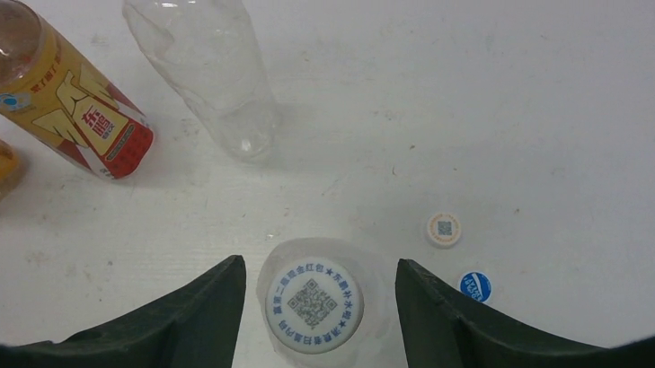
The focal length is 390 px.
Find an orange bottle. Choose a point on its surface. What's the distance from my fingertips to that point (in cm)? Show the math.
Where the fingertips would meet: pixel (318, 262), depth ≈ 14.9 cm
Orange bottle: pixel (16, 65), depth ≈ 21.2 cm
Forward = object depth - fingertip depth = 21.2 - 14.9 = 6.3 cm
Right of the fingertips ≈ -16.8 cm
Down from the fingertips ≈ -10.1 cm
Total distance = √(forward² + right² + down²) = √(6.3² + (-16.8)² + (-10.1)²) = 20.6 cm
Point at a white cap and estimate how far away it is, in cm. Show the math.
Position in the image: (314, 300)
Edges: (273, 332), (353, 278)
Span in pixels = √((353 - 273)² + (332 - 278)²) = 97 px
Physical span ≈ 2.8 cm
Distance = focal length · physical span / span in pixels = 390 · 2.8 / 97 = 11.3 cm
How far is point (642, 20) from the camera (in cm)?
38.0
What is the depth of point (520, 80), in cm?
36.6
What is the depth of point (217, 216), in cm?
33.8
